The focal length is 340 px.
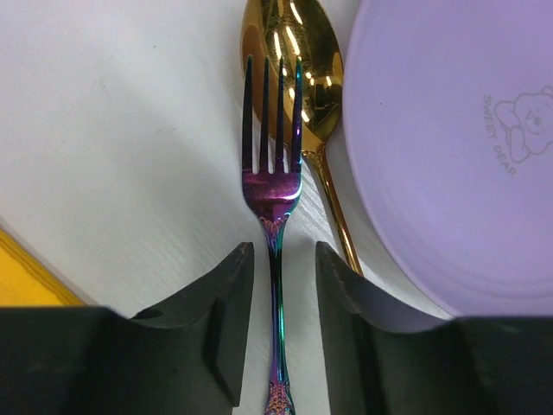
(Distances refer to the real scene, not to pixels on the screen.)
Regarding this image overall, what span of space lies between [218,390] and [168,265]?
0.07m

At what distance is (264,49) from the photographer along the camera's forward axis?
0.13 meters

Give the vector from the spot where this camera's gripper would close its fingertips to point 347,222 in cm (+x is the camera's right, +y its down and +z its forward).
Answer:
(2.9, -1.3, 0.1)

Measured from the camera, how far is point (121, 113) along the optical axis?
0.14 metres

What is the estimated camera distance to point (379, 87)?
13.5 centimetres

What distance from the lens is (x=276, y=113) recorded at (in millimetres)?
136

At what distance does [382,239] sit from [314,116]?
2.20 inches

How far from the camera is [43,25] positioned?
131mm

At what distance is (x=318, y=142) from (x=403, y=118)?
38 mm

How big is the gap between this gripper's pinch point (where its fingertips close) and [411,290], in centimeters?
6.3

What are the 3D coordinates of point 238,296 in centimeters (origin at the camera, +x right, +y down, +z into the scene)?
(-1.4, 2.9, 10.9)

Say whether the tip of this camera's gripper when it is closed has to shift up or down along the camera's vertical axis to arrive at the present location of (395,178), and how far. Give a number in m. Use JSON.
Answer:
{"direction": "up", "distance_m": 0.032}

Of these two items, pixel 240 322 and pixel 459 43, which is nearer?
pixel 240 322

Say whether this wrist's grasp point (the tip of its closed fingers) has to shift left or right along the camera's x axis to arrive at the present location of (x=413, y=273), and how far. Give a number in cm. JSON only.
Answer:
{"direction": "right", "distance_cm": 5.0}

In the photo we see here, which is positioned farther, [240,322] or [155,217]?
[155,217]

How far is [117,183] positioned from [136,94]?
0.122ft

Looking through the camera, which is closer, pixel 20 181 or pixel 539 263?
pixel 20 181

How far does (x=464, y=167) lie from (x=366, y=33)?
2.85 inches

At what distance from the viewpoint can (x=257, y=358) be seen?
0.491ft

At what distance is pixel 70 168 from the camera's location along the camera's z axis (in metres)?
0.14

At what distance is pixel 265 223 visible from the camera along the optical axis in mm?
142

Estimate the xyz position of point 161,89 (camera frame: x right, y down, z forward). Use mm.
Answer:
(-49, -49, 138)

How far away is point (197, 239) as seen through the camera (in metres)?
0.14

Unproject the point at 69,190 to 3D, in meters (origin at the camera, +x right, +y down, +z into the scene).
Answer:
(-0.086, -0.007, 0.136)

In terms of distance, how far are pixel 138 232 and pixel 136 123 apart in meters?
0.04
